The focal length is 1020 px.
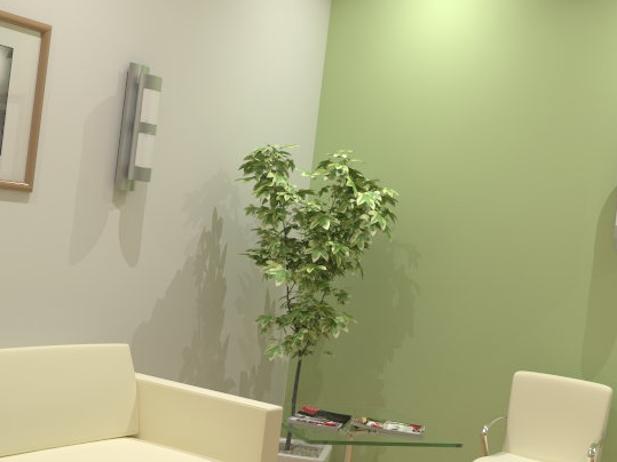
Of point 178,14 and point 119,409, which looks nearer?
point 119,409

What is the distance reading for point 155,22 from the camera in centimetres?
477

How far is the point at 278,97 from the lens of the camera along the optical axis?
5.66m

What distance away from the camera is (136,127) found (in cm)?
460

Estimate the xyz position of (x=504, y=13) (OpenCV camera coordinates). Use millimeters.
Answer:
(1049, -1168, 5397)

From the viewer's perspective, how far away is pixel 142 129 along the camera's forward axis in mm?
4594

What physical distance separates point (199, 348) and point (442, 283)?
135cm

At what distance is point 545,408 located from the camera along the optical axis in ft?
16.2

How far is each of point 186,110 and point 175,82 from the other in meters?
0.15

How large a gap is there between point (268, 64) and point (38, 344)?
2043mm

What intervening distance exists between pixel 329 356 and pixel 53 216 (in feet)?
6.81

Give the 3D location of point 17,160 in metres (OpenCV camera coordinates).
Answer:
(-1.18, -0.29, 4.19)

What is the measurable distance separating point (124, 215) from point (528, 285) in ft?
6.85

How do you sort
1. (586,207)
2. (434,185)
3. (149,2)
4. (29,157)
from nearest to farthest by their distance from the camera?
1. (29,157)
2. (149,2)
3. (586,207)
4. (434,185)

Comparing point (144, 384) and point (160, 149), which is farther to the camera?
point (160, 149)

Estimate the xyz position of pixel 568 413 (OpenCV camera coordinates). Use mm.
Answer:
(1264, 888, 4899)

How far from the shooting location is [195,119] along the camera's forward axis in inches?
200

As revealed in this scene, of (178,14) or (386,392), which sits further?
(386,392)

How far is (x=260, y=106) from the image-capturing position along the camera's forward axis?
5.53 meters

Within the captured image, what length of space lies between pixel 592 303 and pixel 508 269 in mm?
478

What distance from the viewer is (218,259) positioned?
17.6 ft

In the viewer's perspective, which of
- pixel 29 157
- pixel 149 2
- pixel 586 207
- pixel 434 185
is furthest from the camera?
pixel 434 185

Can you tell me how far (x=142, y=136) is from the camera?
15.1 ft
